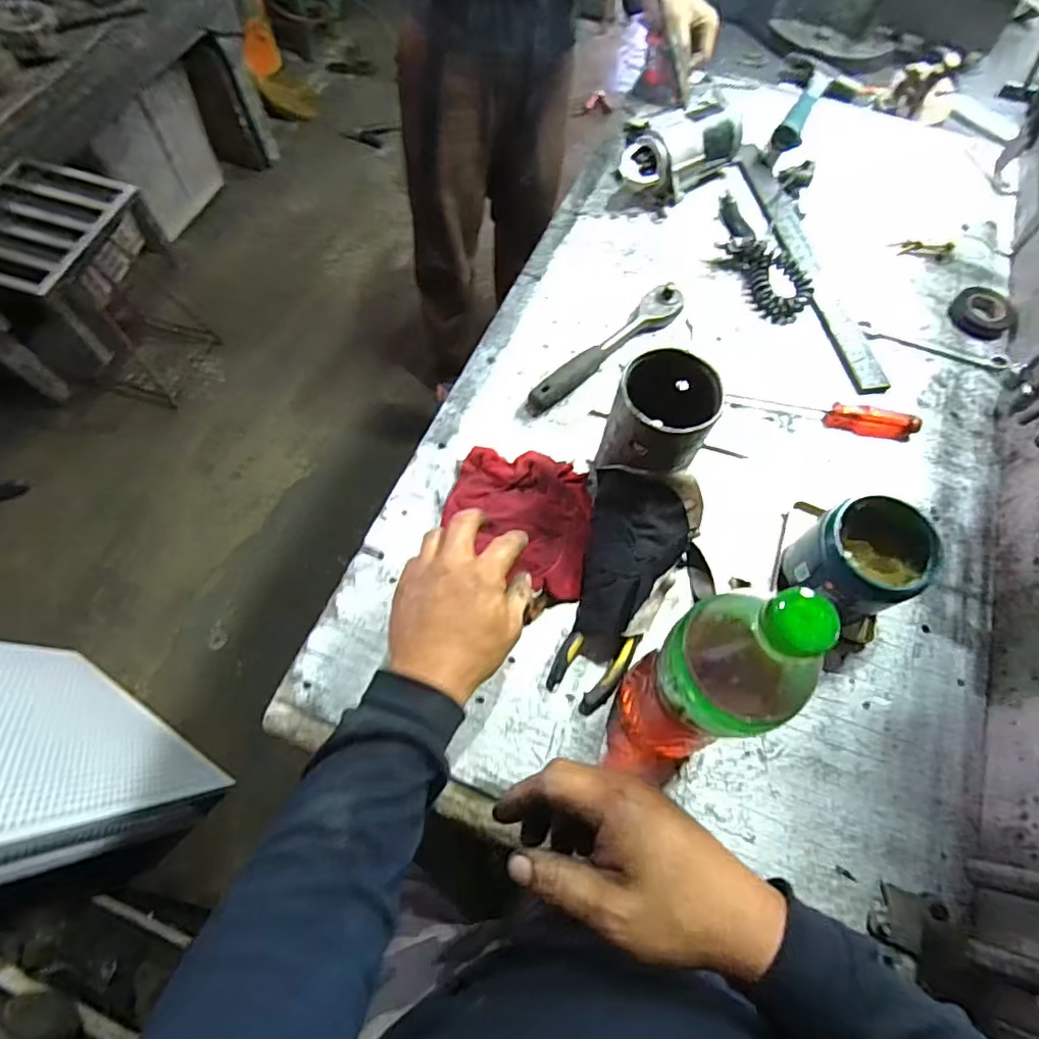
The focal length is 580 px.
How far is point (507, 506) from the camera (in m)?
0.537
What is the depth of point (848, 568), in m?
0.469
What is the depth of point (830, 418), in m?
0.617
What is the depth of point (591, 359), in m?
0.642
